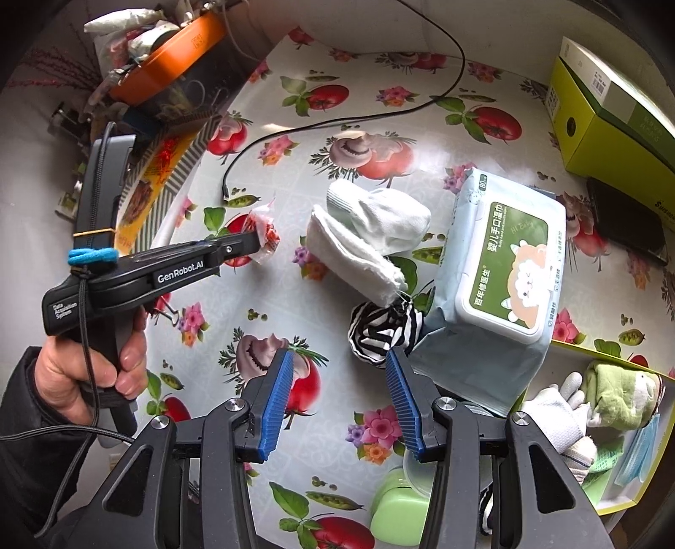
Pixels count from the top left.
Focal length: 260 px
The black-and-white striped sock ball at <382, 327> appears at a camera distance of 7.7 in.
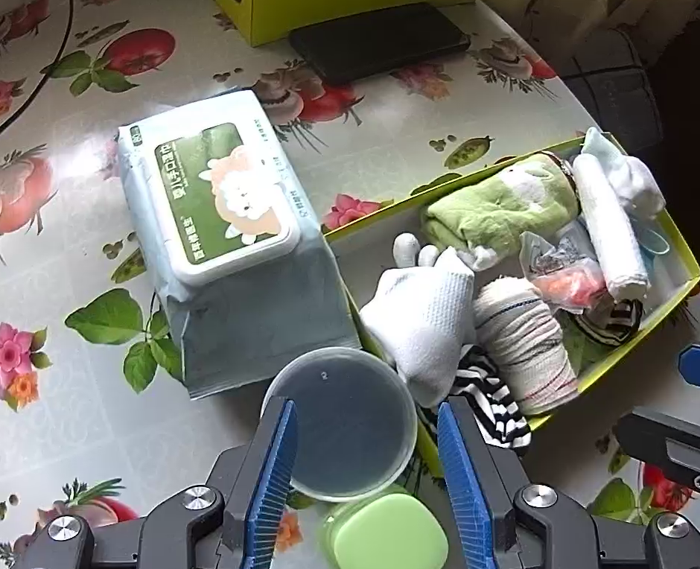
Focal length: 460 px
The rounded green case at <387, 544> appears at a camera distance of 7.0 in.
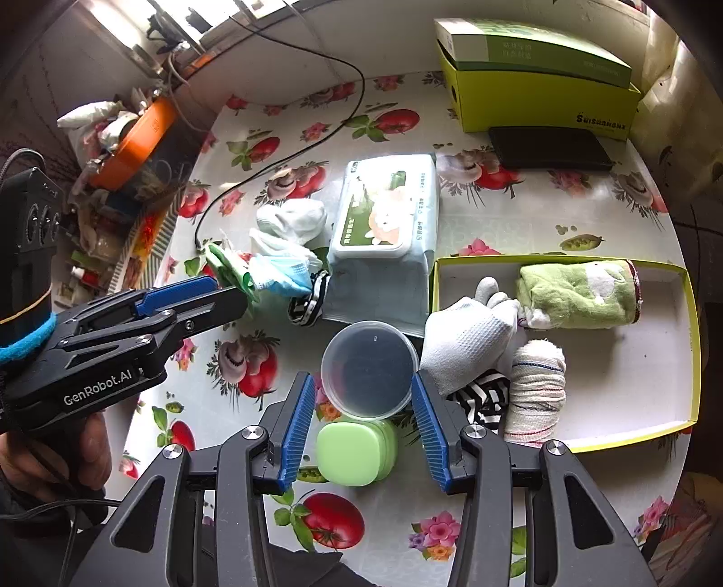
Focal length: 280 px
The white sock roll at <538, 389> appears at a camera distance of 6.1 in.
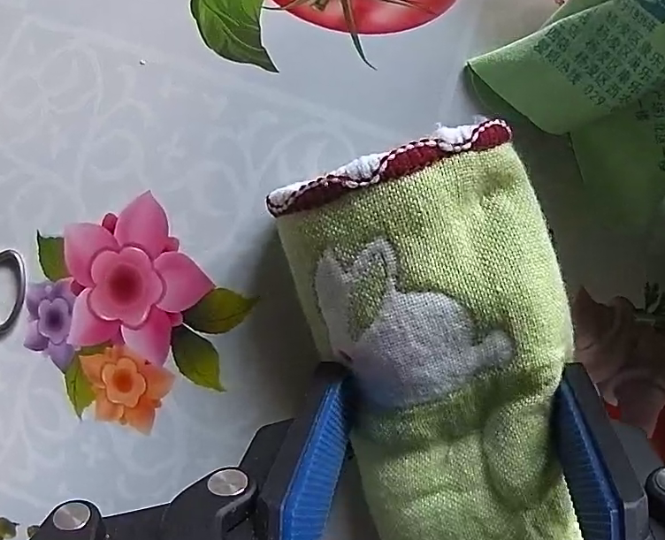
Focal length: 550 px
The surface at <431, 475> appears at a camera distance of 4.2 in.
